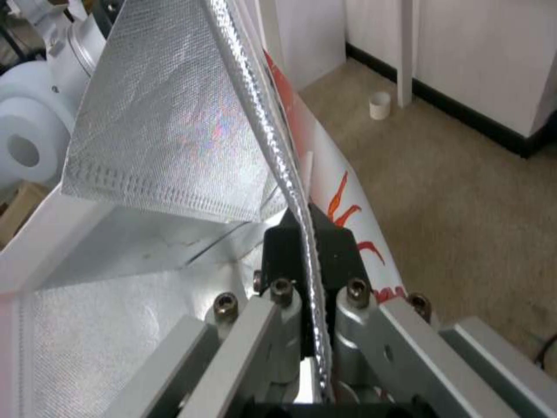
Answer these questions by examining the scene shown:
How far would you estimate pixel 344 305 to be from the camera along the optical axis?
90 millimetres

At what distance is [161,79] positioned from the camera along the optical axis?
13.1 centimetres

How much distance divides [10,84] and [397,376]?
330mm

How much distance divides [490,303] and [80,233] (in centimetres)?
79.3

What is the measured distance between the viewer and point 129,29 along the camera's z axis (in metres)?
0.116

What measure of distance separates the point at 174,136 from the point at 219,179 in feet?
0.108

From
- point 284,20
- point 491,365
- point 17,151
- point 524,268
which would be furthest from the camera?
point 284,20

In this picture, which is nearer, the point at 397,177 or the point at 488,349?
the point at 488,349

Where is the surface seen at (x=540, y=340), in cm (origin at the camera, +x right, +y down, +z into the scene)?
(54.6, 20.0, 58.4)

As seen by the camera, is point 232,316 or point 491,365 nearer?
point 491,365

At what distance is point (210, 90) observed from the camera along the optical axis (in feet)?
0.462

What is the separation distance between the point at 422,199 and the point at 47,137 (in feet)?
2.935

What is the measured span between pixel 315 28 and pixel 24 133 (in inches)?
50.13

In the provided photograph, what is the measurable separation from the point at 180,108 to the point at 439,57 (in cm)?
110.5

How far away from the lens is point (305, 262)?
0.103 m

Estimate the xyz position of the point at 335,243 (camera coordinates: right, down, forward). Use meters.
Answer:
(0.022, 0.009, 0.112)

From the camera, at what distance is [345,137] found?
1.123 meters

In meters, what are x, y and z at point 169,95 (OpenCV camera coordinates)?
(-0.054, -0.043, 0.136)

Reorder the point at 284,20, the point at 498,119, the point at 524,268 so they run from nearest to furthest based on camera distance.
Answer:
the point at 524,268
the point at 498,119
the point at 284,20

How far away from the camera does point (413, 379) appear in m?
0.069

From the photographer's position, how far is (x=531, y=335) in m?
0.593

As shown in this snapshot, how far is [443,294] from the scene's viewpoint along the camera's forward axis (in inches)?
27.01

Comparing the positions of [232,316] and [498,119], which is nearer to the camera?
[232,316]
